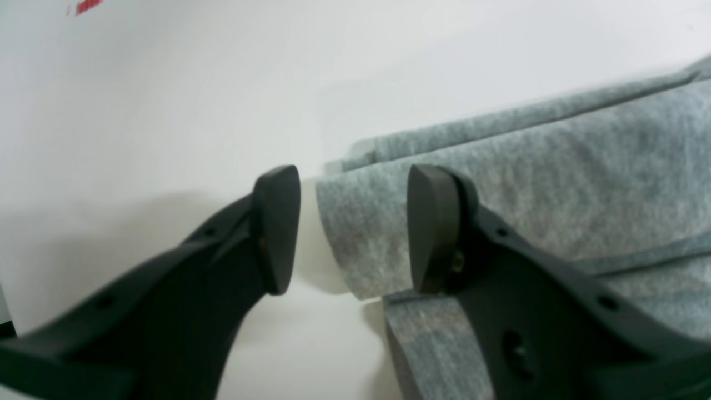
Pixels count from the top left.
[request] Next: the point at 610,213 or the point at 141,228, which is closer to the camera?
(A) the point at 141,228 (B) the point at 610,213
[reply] B
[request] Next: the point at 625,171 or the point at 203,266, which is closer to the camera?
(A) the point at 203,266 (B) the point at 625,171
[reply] A
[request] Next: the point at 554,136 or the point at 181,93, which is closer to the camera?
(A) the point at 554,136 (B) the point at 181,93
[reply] A
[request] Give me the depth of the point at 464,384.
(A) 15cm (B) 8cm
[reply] A
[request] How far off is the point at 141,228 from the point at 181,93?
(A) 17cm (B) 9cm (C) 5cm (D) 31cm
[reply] B
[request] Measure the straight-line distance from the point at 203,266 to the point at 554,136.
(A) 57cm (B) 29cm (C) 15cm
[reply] C
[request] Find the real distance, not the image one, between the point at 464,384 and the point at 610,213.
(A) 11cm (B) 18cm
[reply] A
